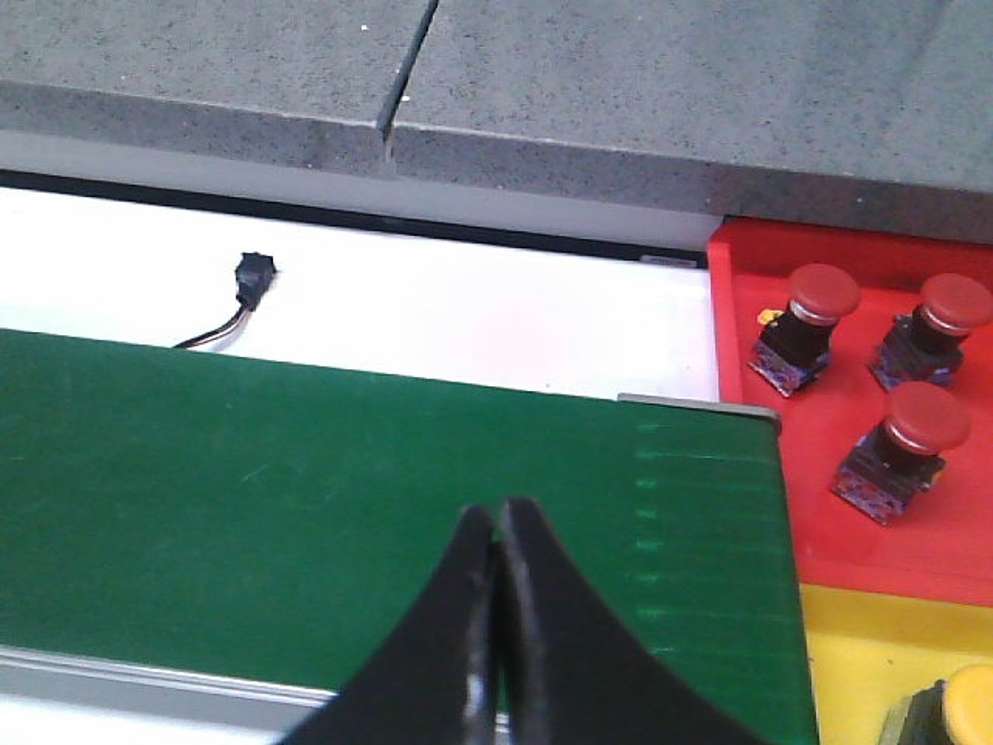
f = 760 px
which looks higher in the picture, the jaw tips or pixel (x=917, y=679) The jaw tips are higher in the picture.
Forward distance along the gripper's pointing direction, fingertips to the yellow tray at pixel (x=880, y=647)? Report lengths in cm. That'd be 19.8 cm.
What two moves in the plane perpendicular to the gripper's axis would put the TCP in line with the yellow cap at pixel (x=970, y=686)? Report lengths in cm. Move 14.9 cm right and 11.4 cm down.
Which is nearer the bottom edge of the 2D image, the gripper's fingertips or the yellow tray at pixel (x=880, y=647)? The yellow tray at pixel (x=880, y=647) is nearer the bottom of the 2D image than the gripper's fingertips.
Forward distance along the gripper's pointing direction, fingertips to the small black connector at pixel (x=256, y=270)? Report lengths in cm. That'd be 38.2 cm.
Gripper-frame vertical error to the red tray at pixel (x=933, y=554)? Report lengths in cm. The gripper should go 16.4 cm down.
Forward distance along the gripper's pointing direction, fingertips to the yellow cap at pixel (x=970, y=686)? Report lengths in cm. That'd be 9.5 cm.
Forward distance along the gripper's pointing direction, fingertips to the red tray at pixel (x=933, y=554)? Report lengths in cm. That'd be 23.9 cm.
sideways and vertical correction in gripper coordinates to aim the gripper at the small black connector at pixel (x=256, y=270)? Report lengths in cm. It's 15.7 cm left and 5.2 cm down.
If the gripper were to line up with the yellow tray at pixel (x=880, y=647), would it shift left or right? The answer is right.
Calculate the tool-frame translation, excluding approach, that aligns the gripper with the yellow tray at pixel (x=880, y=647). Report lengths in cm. You'd move 18.1 cm right and 18.9 cm down.
